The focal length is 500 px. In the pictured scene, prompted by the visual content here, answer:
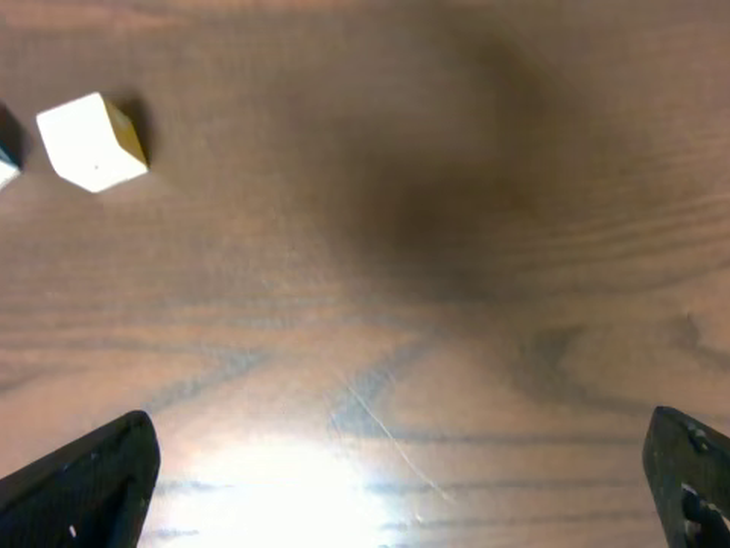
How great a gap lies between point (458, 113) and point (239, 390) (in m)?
0.180

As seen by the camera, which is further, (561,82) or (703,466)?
(561,82)

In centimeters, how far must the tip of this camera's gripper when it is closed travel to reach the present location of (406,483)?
15.7

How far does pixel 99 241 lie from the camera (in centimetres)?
25.5

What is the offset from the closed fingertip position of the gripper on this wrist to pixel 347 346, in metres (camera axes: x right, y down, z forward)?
(-0.013, 0.001, 0.150)

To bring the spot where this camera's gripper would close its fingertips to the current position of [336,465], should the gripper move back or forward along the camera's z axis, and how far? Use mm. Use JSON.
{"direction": "forward", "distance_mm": 144}

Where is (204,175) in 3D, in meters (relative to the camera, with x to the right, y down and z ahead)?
(-0.082, -0.050, 0.258)

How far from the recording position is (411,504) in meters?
0.235

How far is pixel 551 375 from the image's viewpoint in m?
0.240

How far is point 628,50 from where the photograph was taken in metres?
0.261

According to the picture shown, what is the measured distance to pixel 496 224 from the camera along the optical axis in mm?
250

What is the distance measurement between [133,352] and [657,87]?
1.005 ft

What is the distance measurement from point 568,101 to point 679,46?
72mm

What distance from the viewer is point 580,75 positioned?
0.259 m

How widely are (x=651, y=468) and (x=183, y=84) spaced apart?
268mm

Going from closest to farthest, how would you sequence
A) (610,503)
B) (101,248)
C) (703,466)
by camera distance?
(703,466), (610,503), (101,248)

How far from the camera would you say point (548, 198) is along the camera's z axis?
0.251m

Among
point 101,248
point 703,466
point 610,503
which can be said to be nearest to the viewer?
point 703,466

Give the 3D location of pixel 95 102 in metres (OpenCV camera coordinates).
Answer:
(-0.124, -0.079, 0.232)

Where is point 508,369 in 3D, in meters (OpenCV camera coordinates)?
(0.071, 0.047, 0.241)

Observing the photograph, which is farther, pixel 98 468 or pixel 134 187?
pixel 134 187

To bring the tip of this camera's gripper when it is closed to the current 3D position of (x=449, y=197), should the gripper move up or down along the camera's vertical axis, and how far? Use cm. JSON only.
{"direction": "up", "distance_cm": 7.4}

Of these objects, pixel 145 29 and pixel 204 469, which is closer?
pixel 204 469

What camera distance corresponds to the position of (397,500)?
0.236m

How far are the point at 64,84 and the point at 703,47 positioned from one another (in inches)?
13.62

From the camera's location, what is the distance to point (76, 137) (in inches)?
9.03

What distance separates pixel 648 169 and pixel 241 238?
216mm
